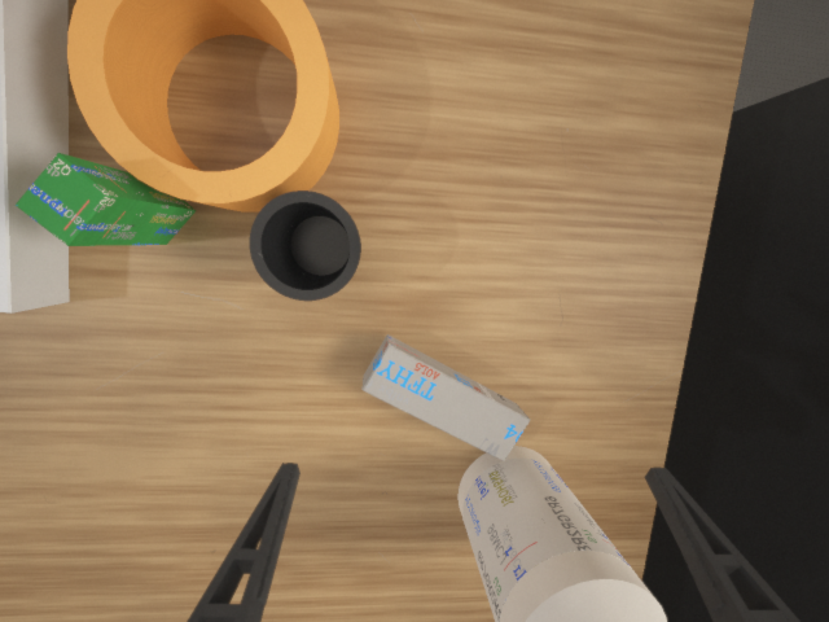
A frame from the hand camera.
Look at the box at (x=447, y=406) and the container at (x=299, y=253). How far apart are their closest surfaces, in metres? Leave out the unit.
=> 0.04
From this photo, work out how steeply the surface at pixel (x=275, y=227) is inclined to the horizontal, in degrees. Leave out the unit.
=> 87
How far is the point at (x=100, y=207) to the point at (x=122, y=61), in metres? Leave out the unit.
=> 0.07
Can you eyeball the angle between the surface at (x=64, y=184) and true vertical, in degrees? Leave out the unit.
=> 90
